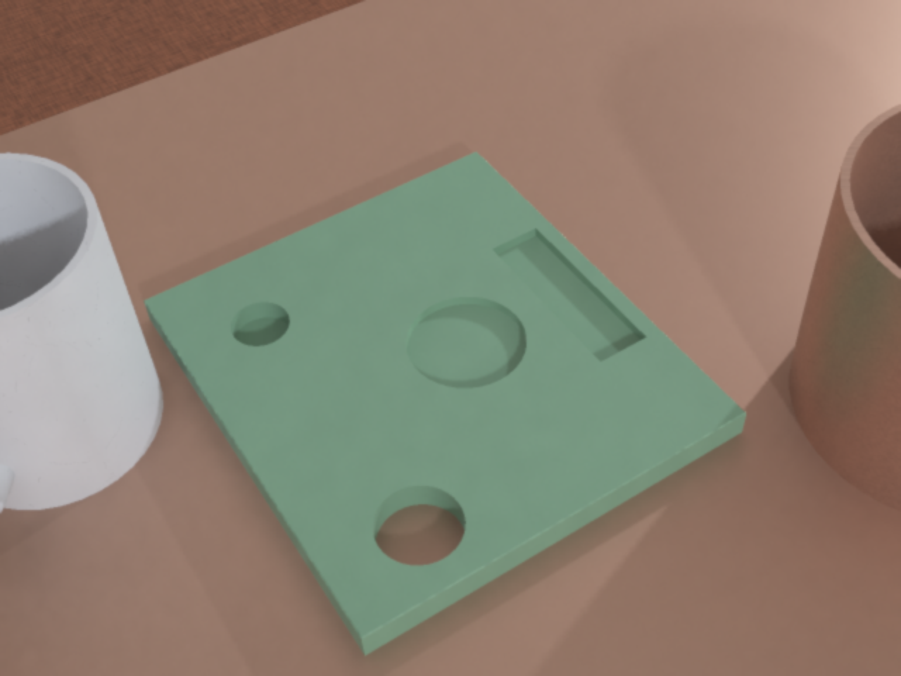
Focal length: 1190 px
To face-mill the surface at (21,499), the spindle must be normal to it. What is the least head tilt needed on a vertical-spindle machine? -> 90°.
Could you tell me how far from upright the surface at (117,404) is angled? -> 0°.
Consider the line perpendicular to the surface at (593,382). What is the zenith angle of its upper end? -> 0°.
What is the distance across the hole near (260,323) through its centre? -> 1 inch.
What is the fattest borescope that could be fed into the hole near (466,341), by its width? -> 2 inches.
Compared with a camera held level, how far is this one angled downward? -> 49°.
